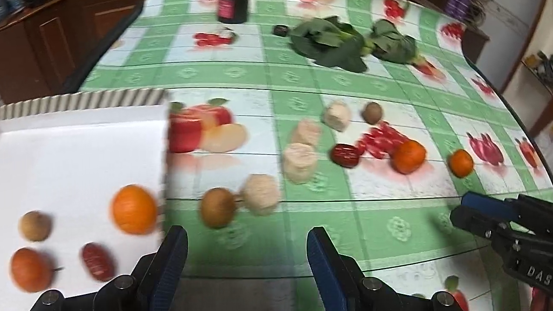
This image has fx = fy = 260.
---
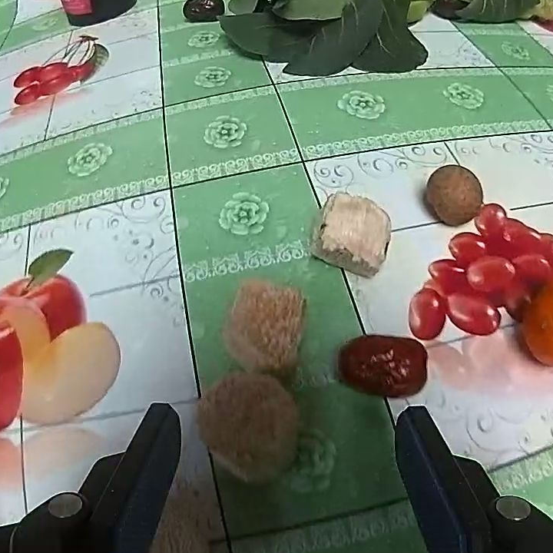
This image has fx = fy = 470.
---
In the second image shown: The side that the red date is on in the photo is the right.
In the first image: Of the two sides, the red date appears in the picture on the left.
